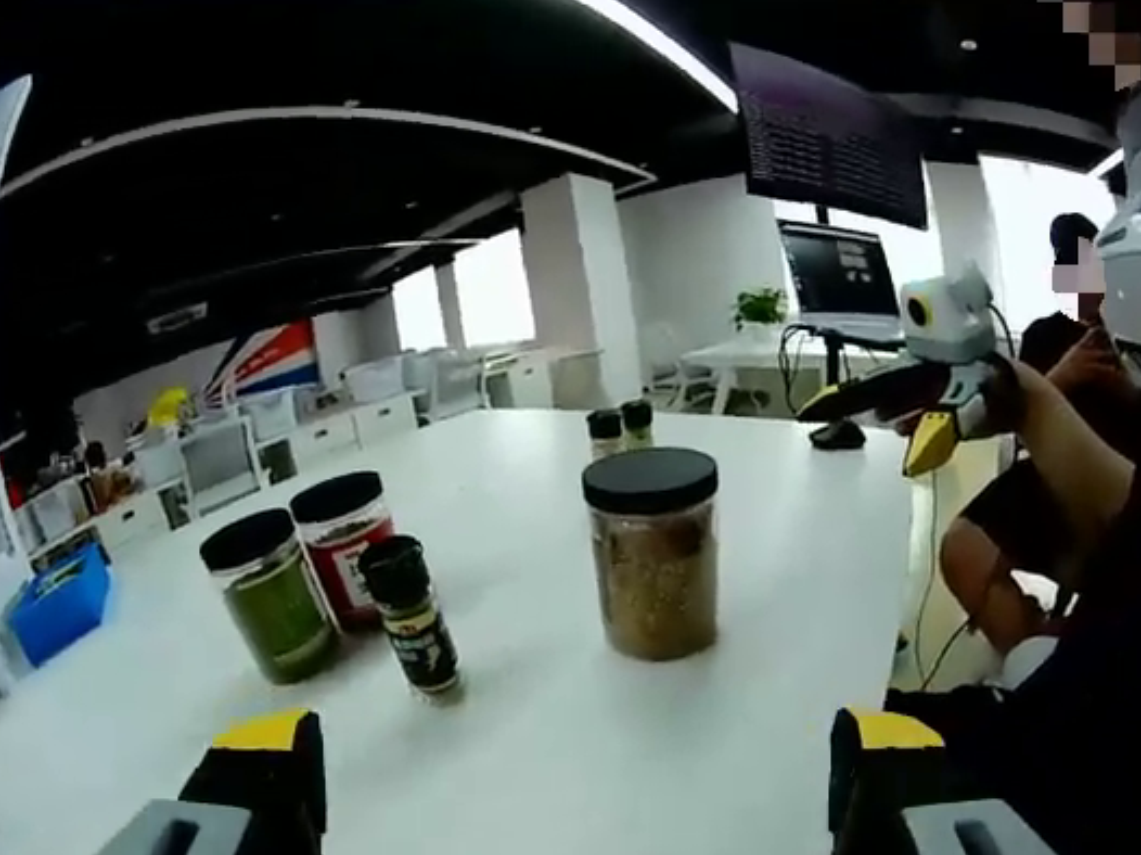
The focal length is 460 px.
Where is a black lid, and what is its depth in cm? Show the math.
Position in the image: (654, 480)
Opposite edges: (584, 493), (716, 470)
Size in the image = √((716 − 584)² + (493 − 470)²) = 134 px
Physical size ≈ 7.8 cm
Distance from the camera = focal length × physical size ÷ size in the image = 460 × 7.8 ÷ 134 = 26.8 cm
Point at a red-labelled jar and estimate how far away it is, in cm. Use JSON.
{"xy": [339, 513], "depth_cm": 32.5}
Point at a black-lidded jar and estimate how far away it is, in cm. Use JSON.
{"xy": [393, 567], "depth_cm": 23.8}
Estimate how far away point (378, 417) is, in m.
2.447
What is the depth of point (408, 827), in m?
0.183
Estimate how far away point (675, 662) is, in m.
0.285
